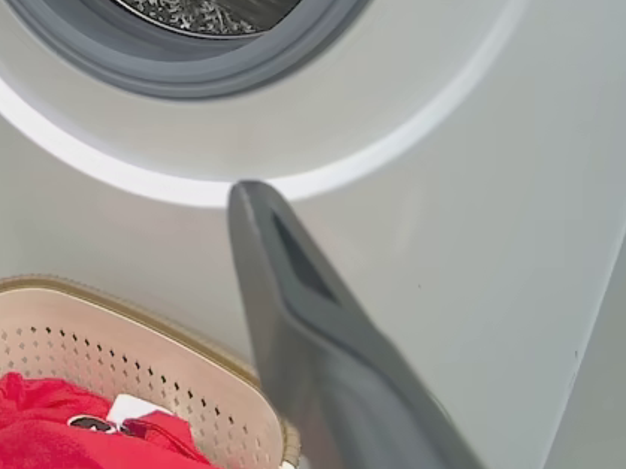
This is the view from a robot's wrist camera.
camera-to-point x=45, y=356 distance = 58.8 cm
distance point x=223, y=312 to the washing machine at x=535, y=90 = 26.9 cm
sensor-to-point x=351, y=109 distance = 46.7 cm
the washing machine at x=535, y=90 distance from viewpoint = 41.1 cm
